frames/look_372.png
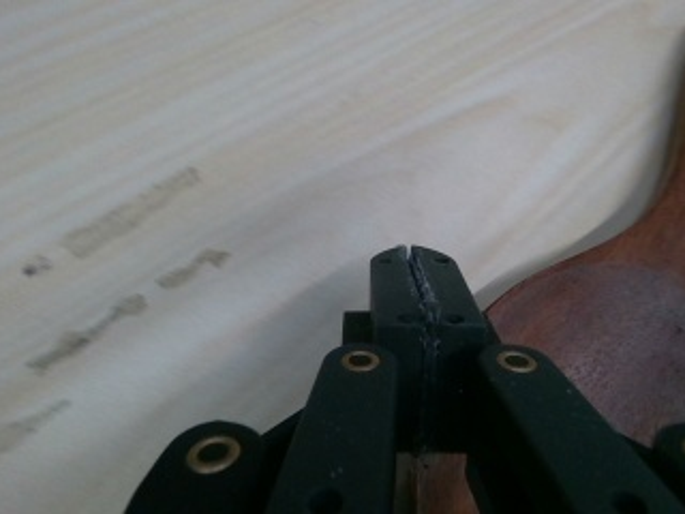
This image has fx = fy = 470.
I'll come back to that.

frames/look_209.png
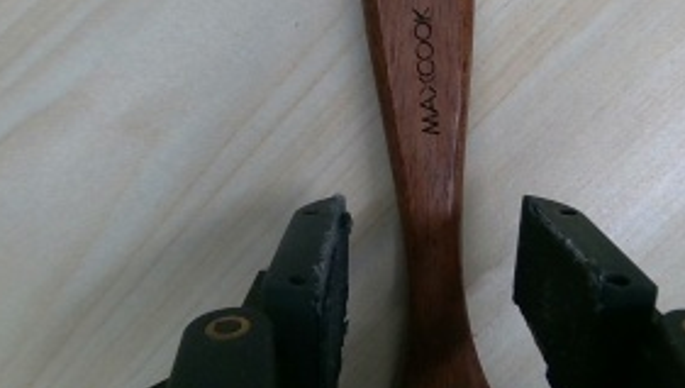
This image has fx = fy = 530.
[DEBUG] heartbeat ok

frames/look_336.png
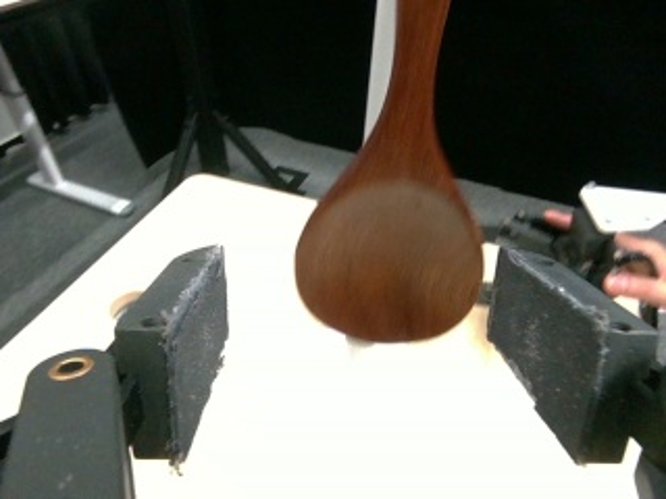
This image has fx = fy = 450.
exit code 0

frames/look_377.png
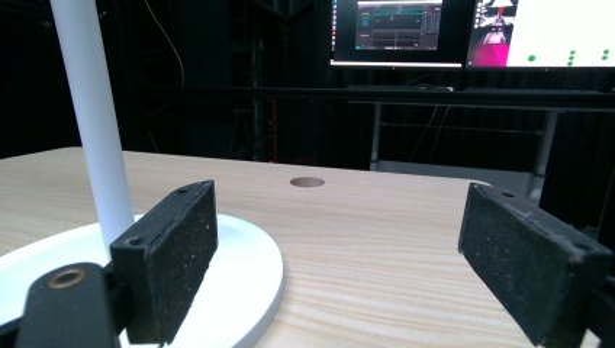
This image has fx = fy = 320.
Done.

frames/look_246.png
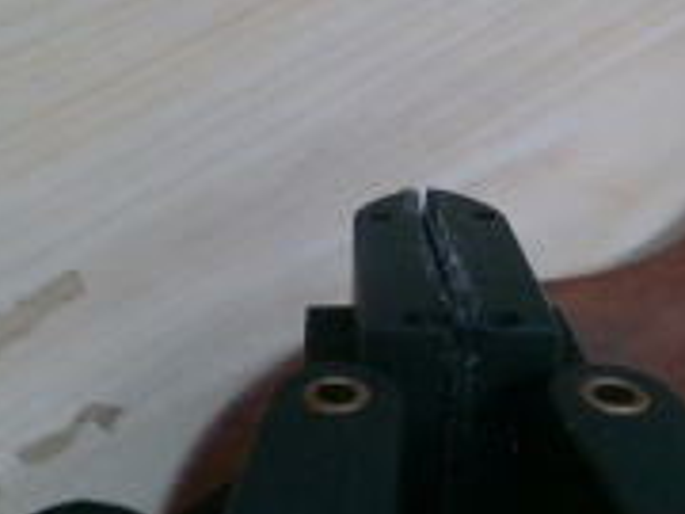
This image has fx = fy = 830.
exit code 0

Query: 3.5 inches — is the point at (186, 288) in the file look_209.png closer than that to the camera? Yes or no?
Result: no
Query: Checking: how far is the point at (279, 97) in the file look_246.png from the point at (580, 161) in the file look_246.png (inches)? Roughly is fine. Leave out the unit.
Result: 3
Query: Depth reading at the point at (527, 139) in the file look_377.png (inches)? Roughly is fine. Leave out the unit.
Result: 65
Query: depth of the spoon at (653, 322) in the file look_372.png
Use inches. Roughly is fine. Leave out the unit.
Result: 4
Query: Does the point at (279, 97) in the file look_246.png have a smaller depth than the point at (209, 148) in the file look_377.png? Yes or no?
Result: yes
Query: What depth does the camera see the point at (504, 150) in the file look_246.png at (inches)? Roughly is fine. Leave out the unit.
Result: 7
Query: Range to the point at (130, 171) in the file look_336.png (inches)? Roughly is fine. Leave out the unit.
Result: 78
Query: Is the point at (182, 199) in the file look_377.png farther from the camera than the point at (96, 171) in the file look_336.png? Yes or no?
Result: no
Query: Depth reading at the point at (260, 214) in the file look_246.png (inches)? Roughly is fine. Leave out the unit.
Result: 7
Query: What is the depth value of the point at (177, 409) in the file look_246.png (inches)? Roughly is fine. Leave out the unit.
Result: 6
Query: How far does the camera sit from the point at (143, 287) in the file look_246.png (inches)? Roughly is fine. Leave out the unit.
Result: 6
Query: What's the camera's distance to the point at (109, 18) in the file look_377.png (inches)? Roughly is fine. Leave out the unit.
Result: 41
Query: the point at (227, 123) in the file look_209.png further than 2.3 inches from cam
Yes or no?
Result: yes
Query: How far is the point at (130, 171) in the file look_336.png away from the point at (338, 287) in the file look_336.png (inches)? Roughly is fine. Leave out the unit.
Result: 81
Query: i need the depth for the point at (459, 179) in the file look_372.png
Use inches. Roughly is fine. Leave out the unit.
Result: 5
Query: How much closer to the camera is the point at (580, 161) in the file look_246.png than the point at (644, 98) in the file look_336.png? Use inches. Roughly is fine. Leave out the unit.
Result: 42
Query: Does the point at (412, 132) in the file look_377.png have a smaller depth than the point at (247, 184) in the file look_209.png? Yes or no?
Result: no
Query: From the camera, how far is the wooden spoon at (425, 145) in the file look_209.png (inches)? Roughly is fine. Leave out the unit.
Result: 4
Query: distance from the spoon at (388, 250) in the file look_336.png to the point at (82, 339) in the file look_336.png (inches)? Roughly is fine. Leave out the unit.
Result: 16
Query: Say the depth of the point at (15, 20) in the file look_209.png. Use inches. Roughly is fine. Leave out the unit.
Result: 5
